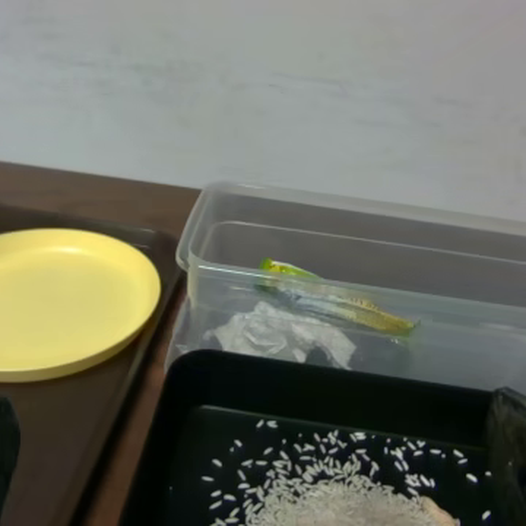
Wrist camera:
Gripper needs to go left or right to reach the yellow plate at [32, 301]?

left

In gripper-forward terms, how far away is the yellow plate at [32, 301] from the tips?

25.7 centimetres

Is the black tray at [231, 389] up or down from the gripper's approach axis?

down

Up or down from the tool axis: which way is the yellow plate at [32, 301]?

down

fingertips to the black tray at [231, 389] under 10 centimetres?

no

